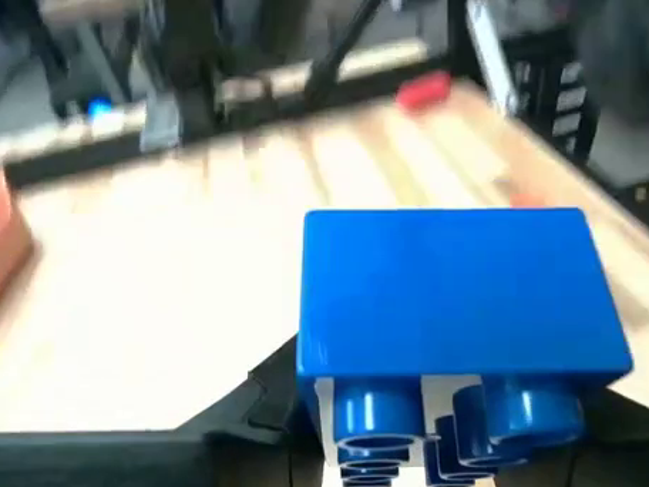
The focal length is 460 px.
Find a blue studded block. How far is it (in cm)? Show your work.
Pixel: (461, 336)
Endpoints: (297, 350), (626, 345)
Apparent size = sqrt((626 - 297)**2 + (350 - 345)**2) = 329 px
Real size ~ 4.3 cm
Depth = focal length * real size / apparent size = 460 * 4.3 / 329 = 6.0 cm
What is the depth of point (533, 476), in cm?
7.2
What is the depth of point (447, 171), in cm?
48.9
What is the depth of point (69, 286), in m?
0.437
